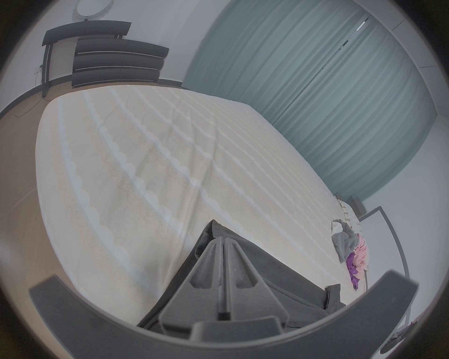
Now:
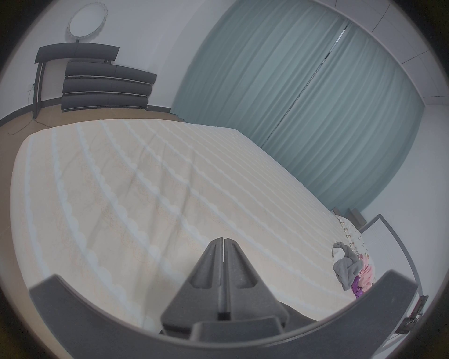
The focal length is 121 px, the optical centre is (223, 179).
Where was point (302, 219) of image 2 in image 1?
[307, 190]
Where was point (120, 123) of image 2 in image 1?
[148, 88]
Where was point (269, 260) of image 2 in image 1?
[279, 210]
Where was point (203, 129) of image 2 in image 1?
[220, 101]
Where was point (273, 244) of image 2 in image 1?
[283, 199]
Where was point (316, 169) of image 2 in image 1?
[324, 153]
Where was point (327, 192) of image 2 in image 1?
[332, 177]
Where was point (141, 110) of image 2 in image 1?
[152, 84]
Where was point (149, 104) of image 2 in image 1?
[160, 77]
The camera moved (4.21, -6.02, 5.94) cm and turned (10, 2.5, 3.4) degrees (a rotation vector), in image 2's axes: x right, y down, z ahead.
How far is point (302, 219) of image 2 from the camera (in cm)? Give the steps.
In image 1: (307, 190)
Lens distortion: too large to triangulate
Depth by eye ≈ 49.1 cm
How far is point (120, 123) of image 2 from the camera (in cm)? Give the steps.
In image 1: (148, 88)
Lens distortion: too large to triangulate
Depth by eye ≈ 30.2 cm
